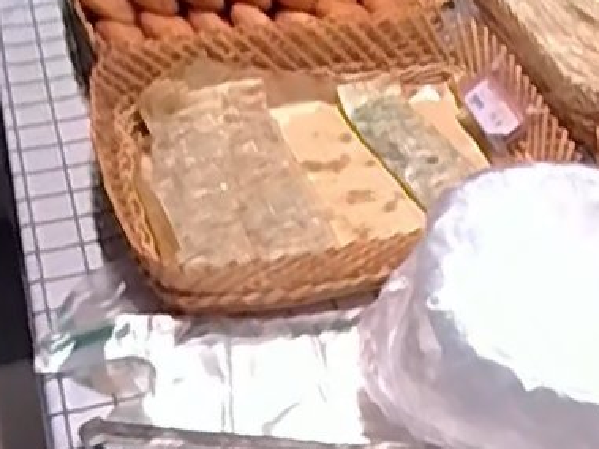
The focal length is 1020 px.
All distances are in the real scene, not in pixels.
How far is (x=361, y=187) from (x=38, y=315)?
0.299m

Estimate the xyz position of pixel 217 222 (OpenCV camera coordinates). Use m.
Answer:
(-0.068, -0.002, 0.858)

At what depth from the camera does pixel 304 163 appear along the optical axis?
92.7 cm

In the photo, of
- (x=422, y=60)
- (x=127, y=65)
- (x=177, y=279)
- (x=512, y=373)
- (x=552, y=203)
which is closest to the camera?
(x=512, y=373)

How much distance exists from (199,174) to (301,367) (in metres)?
0.194

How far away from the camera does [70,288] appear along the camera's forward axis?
2.789 ft

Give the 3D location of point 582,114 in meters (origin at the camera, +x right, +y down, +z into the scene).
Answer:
(0.244, -0.095, 0.872)

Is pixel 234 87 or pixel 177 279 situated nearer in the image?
pixel 177 279

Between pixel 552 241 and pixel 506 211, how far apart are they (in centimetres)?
3.6

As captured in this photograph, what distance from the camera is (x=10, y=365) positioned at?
166.7 cm

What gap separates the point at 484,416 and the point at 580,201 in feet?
0.591

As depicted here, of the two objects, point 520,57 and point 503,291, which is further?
point 520,57

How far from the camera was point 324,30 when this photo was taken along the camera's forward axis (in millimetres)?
927

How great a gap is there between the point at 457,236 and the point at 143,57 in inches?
14.74

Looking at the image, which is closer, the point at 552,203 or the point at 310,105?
the point at 552,203

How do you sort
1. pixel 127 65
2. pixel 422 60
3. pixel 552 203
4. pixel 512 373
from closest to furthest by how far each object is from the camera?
pixel 512 373, pixel 552 203, pixel 127 65, pixel 422 60

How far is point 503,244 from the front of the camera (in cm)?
65.2

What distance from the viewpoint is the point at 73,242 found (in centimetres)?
88.3

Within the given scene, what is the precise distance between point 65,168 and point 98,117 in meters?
0.106

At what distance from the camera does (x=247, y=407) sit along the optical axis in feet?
2.563

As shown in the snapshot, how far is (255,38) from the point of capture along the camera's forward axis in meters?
0.923

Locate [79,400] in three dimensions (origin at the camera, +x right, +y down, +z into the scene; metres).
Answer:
(-0.169, 0.136, 0.788)

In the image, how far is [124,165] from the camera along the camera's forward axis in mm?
858
